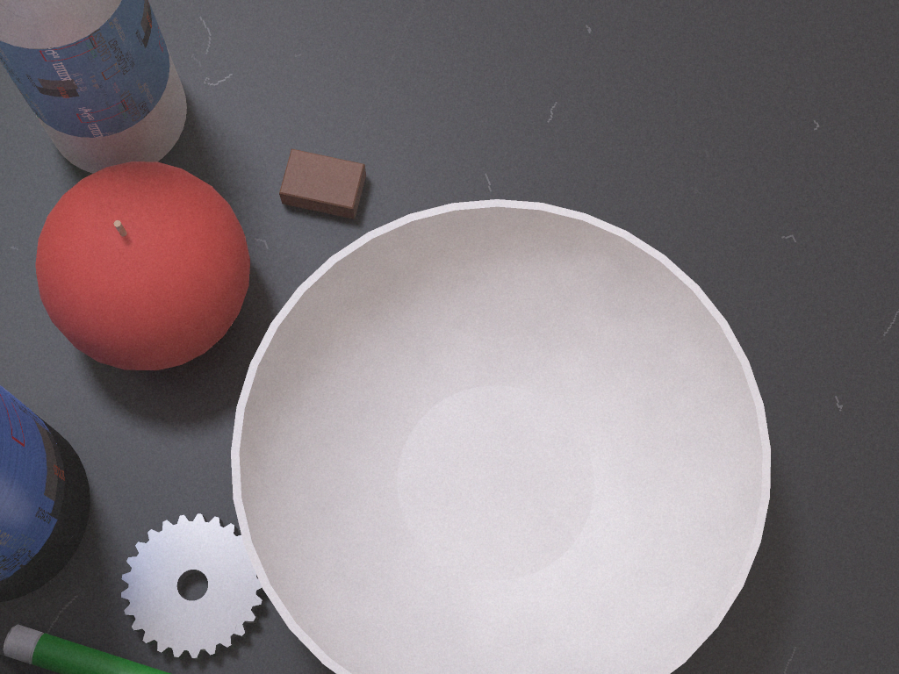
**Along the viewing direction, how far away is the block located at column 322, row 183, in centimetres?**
59.3

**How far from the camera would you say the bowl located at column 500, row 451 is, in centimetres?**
57.1

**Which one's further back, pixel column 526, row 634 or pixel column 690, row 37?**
pixel column 690, row 37

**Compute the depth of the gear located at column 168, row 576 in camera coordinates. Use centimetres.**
55.1

